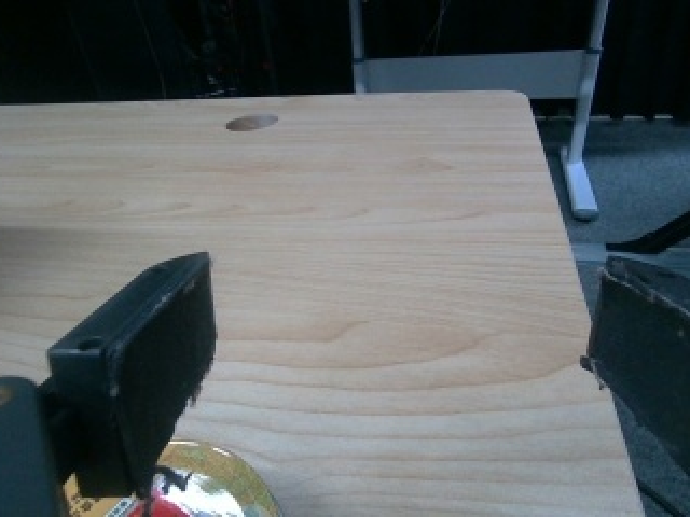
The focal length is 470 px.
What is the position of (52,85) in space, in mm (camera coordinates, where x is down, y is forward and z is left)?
(-612, 1663, 1028)

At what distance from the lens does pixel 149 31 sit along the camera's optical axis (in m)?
1.571

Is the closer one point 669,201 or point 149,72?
point 669,201

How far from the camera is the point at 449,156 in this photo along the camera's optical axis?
33.3 cm

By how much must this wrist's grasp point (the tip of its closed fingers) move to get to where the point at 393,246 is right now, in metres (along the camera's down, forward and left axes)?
(-0.013, 0.130, -0.014)

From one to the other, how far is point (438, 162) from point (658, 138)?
1.967m

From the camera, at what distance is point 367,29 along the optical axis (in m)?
1.639

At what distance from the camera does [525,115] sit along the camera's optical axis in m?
0.389

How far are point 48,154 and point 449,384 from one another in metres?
0.417

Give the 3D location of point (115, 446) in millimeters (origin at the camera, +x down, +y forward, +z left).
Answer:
(27, 67, 33)

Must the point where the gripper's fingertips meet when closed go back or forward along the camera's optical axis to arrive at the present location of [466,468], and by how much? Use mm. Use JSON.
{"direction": "forward", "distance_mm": 27}

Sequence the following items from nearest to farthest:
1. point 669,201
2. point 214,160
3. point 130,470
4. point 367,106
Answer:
point 130,470
point 214,160
point 367,106
point 669,201

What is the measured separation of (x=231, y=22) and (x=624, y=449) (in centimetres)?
191.9

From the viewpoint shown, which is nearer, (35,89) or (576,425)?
(576,425)

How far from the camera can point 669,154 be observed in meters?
1.704

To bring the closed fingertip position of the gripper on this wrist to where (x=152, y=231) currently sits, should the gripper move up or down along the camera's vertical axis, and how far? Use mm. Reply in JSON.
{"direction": "up", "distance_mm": 23}

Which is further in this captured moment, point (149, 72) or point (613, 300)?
point (149, 72)

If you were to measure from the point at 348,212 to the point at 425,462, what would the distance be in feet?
0.538

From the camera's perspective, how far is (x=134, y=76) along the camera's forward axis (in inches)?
64.95

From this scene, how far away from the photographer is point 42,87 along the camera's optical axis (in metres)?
1.664

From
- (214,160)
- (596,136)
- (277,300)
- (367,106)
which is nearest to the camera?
(277,300)

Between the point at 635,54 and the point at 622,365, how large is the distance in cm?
222.2

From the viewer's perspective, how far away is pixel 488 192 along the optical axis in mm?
280

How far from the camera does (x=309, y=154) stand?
361 millimetres

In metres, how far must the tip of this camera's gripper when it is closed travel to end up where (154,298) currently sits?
0.055

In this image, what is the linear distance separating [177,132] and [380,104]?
0.192 metres

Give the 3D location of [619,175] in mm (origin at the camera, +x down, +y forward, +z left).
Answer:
(-290, 1605, -960)
